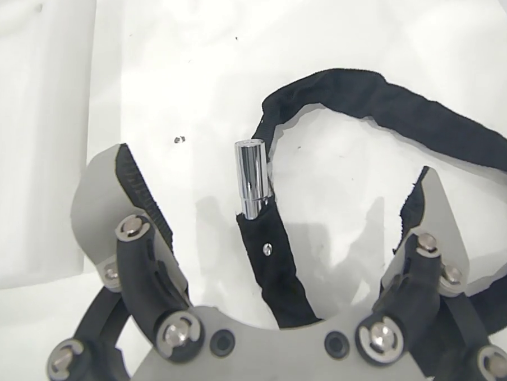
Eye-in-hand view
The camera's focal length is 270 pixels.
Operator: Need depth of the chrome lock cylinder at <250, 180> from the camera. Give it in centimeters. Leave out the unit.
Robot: 16.4
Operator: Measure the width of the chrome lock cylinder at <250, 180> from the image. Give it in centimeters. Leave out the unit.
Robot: 2.0
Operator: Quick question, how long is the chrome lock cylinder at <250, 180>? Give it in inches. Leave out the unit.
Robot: 1.8
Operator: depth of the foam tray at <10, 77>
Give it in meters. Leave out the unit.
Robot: 0.219
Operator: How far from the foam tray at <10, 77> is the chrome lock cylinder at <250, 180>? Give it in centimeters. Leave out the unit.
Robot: 23.9
